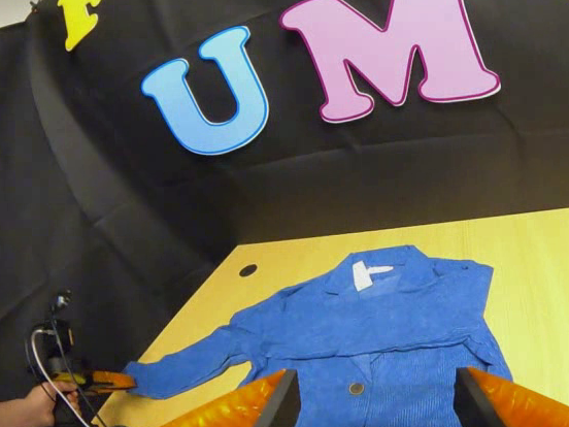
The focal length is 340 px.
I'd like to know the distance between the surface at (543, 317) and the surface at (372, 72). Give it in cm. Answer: Looks like 55.9 cm.
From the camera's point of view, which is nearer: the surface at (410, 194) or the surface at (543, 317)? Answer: Closer: the surface at (543, 317)
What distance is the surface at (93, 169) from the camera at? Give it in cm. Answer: It's about 91.0 cm away.
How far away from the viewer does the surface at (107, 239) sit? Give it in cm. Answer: It's 94.5 cm away.
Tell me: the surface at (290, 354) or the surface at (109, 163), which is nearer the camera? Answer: I'd say the surface at (290, 354).
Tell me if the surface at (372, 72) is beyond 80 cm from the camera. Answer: no
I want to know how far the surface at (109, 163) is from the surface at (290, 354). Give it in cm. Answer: Looks like 83.3 cm.
